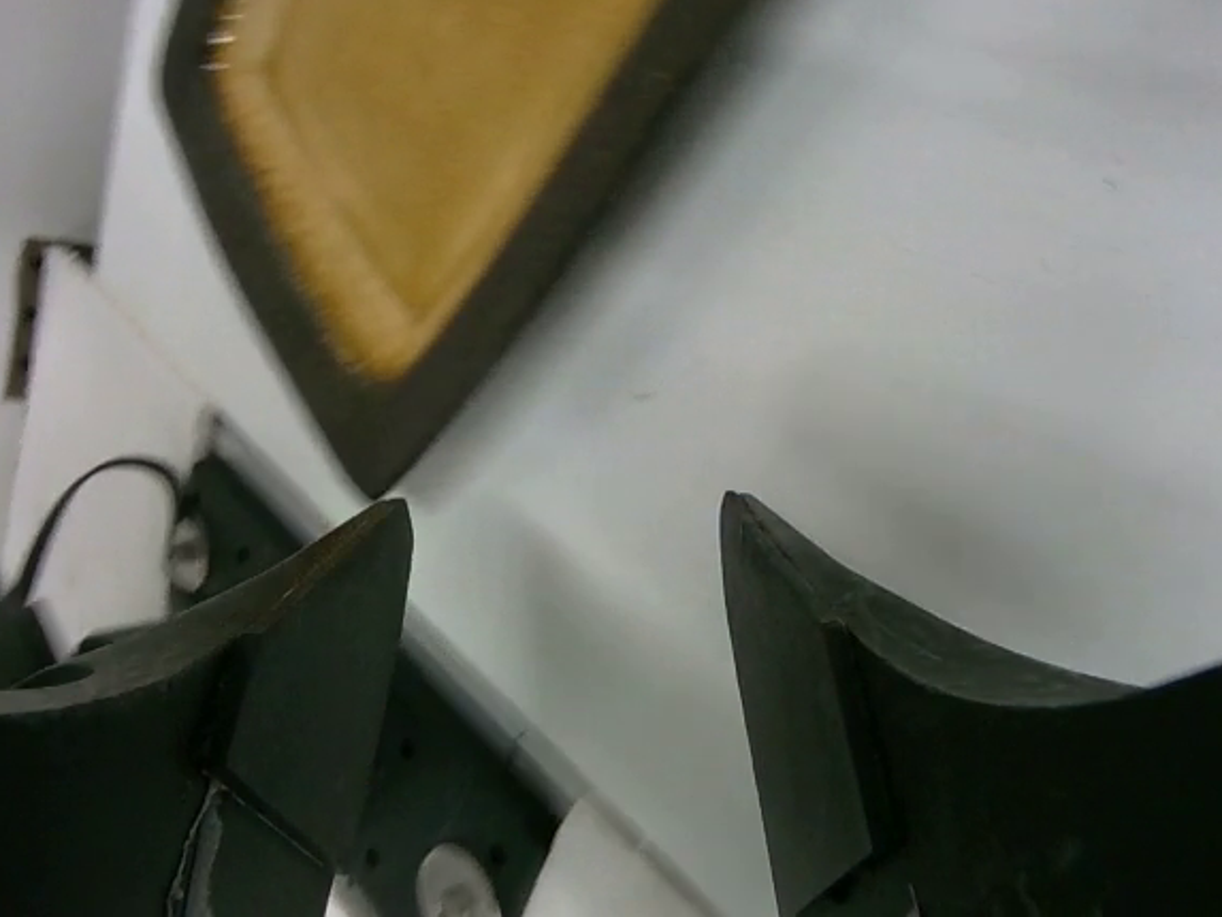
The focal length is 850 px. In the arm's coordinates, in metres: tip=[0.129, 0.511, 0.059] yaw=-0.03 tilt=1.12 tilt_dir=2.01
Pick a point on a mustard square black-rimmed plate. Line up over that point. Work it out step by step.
Mustard square black-rimmed plate: at (416, 84)
Spot straight below the gripper: (678, 510)
Offset right in the image ≈ -0.071 m
Offset up in the image ≈ 0.108 m
Image right, in the arm's axes = (cos(yaw), sin(yaw)) = (cos(-0.03), sin(-0.03)) = (1.000, -0.030)
Image up, in the arm's axes = (-sin(yaw), cos(yaw)) = (0.030, 1.000)
Move = offset right × image right + offset up × image up = -0.071 × (1.000, -0.030) + 0.108 × (0.030, 1.000) = (-0.068, 0.110) m
Target = tip + move = (0.129, 0.511) + (-0.068, 0.110) = (0.061, 0.621) m
Distance to move = √((-0.068)² + 0.110²) = 0.129 m
Lined up to begin with (within 0.02 m)? 0.129 ≥ 0.02, so no
